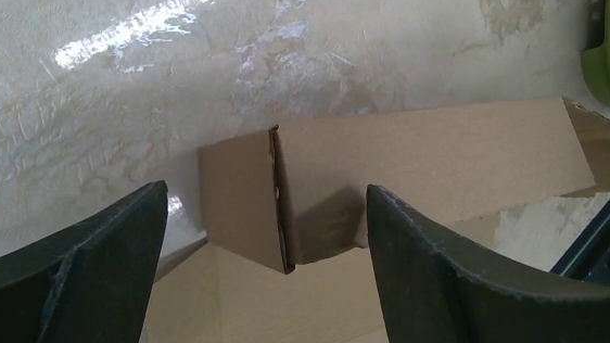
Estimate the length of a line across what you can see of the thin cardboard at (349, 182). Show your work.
Actual size ≈ 23.1 cm
Edge pixels: (204, 218), (606, 119)
Size in pixels = √((606 − 204)² + (218 − 119)²) = 414 px
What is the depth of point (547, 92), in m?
0.37
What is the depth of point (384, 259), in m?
0.12
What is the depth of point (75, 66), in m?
0.20
